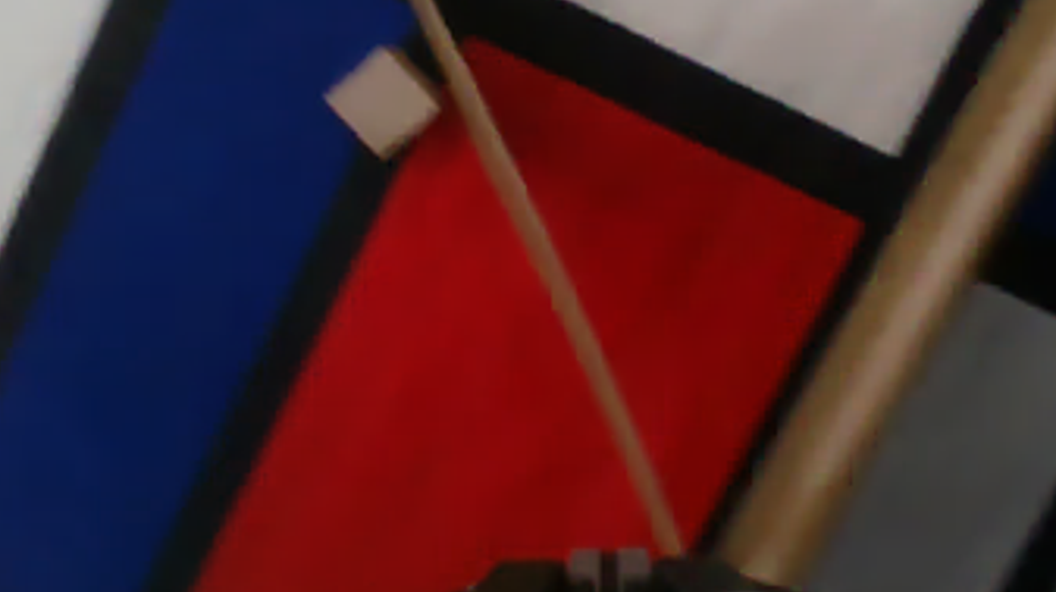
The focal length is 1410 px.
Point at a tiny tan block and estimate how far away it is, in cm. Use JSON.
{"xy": [386, 101], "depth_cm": 50.2}
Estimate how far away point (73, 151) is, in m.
0.531
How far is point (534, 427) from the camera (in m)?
0.550
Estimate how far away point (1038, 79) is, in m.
0.281
